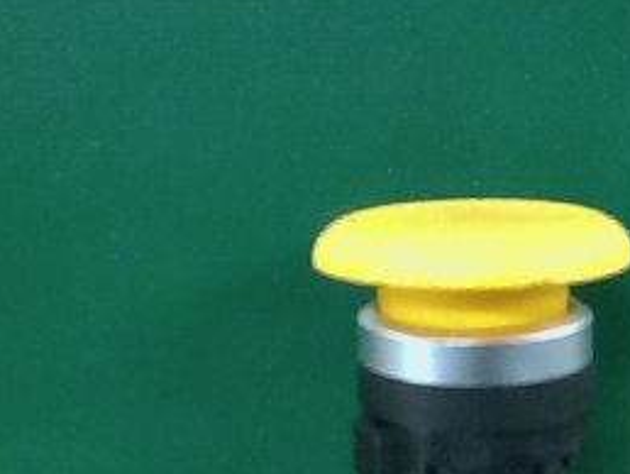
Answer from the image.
Query: please estimate depth for the surface at (x=535, y=421)
Result: 12.9 centimetres
Query: How far does the camera sit from the surface at (x=233, y=274)?
Result: 16.6 centimetres
Query: Give me the range from the camera to the surface at (x=69, y=18).
Result: 16.5 centimetres
Query: Guess how far the surface at (x=267, y=267) is from the lens.
Result: 16.6 centimetres
Query: What's the camera depth reading for the surface at (x=284, y=445)?
Result: 16.7 centimetres
Query: 10 centimetres: is the surface at (x=220, y=255) farther than that from the camera? True or false?
Result: true
Query: Give me the depth of the surface at (x=196, y=448).
Result: 16.7 centimetres
